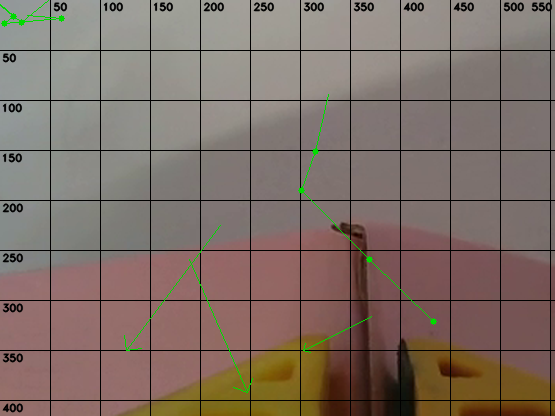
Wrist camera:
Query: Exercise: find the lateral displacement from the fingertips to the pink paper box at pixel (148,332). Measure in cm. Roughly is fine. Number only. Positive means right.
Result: -4
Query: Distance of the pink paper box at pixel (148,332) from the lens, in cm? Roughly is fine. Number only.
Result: 11
